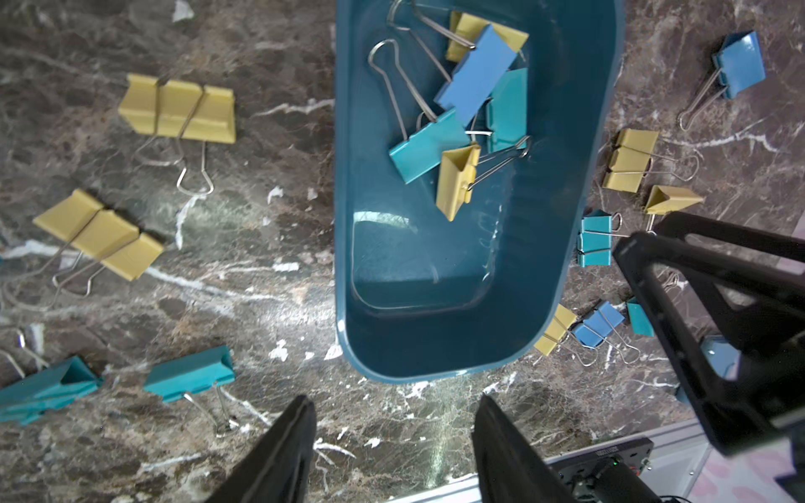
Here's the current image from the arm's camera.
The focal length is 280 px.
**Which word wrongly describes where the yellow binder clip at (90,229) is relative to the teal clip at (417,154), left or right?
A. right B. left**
A

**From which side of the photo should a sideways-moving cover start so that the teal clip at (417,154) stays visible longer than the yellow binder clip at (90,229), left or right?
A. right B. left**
B

